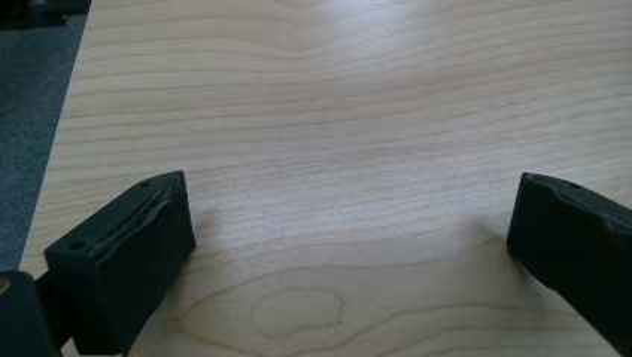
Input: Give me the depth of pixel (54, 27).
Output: Around 39.0 inches.
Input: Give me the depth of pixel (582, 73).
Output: Around 4.8 inches.
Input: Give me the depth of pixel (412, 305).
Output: Around 3.5 inches.
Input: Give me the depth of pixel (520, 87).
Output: Around 4.7 inches.
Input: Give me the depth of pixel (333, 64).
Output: Around 4.9 inches.
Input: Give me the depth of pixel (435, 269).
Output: Around 3.7 inches.
